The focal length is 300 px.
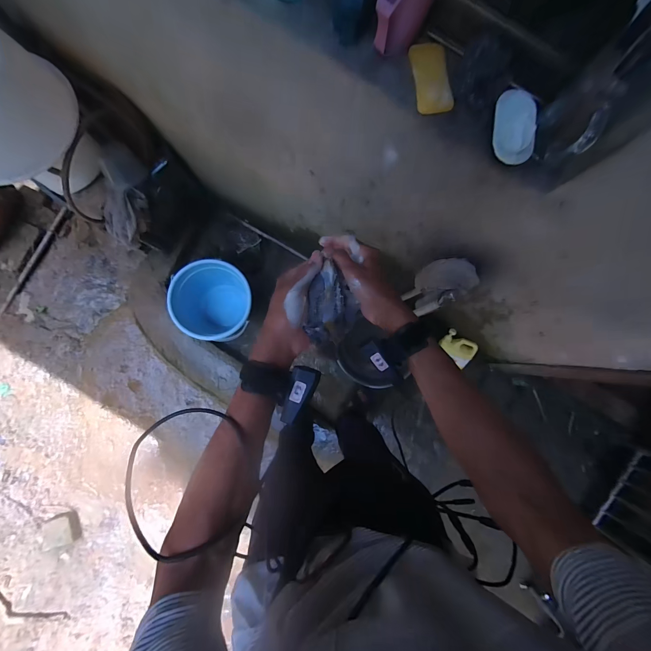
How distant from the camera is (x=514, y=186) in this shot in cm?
49.3

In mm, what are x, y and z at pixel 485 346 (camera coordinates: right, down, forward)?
(659, 85, 1249)

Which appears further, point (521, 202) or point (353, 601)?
point (521, 202)

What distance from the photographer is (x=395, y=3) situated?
0.387 m

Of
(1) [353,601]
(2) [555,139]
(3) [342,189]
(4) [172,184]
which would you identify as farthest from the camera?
(4) [172,184]

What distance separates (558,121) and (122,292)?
1719 millimetres

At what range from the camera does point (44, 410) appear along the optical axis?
1.392m

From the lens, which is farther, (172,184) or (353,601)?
(172,184)

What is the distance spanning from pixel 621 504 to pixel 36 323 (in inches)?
108.04

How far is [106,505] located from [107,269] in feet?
3.586

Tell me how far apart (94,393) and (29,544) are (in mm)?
682

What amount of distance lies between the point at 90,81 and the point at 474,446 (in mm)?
1447

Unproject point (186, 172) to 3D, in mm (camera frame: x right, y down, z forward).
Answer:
(-564, -618, 1225)

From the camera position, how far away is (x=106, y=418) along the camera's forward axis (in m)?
1.405

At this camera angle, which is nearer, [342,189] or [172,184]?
[342,189]

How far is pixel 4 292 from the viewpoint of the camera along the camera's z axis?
1.424m

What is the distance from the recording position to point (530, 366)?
3.832ft

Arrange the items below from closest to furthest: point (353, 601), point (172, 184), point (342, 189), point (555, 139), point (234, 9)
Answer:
point (353, 601)
point (555, 139)
point (234, 9)
point (342, 189)
point (172, 184)

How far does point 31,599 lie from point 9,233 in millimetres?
1603

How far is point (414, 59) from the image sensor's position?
18.26 inches

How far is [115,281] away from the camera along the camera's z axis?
1.510 m

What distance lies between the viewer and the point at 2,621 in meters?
1.237

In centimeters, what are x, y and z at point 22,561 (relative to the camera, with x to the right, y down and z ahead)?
(-130.9, 101.8, 130.6)
